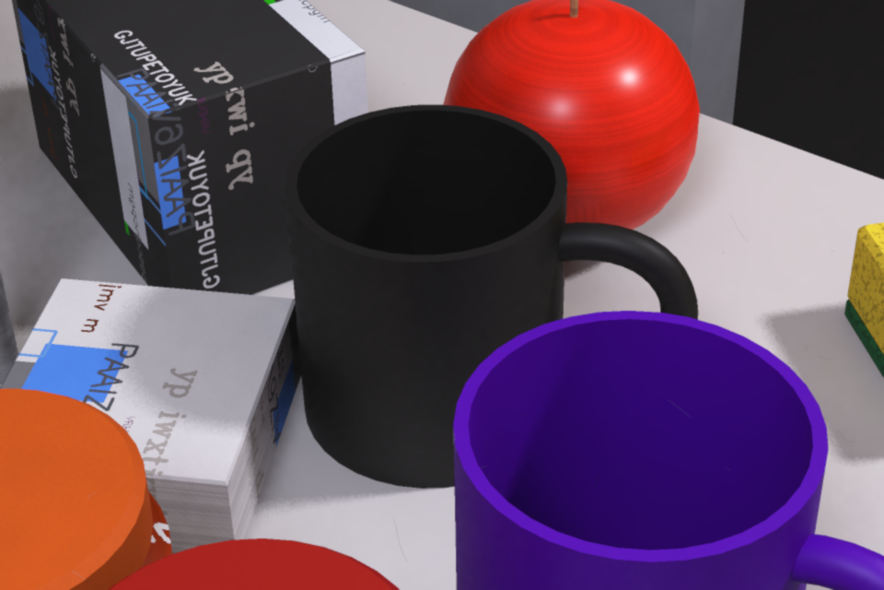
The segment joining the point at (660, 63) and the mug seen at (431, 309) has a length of five inches.
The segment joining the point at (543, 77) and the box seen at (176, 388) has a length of six inches.
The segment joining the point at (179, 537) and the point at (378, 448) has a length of two inches.
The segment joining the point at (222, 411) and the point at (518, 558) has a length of six inches.
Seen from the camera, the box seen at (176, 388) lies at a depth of eighteen inches.
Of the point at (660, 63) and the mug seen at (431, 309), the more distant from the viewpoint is the point at (660, 63).
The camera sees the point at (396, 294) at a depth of seventeen inches.
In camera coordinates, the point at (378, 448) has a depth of eighteen inches.
